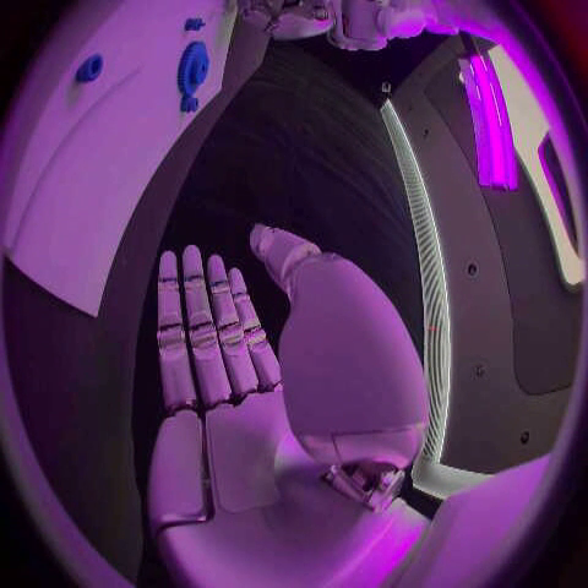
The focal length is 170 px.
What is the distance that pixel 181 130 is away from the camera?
16.1 cm
